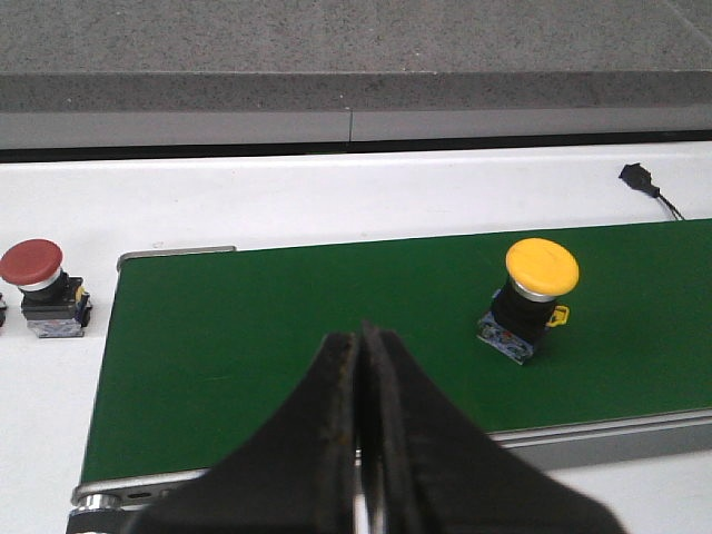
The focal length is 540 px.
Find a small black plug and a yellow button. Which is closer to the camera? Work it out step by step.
Small black plug: pixel (634, 175), depth ≈ 55.5 cm
Yellow button: pixel (540, 264), depth ≈ 29.3 cm
Depths: 29.3 < 55.5
Answer: yellow button
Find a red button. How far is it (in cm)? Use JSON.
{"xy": [33, 260], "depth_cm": 36.3}
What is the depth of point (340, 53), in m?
0.519
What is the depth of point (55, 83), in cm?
47.8
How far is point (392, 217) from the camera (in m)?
0.512
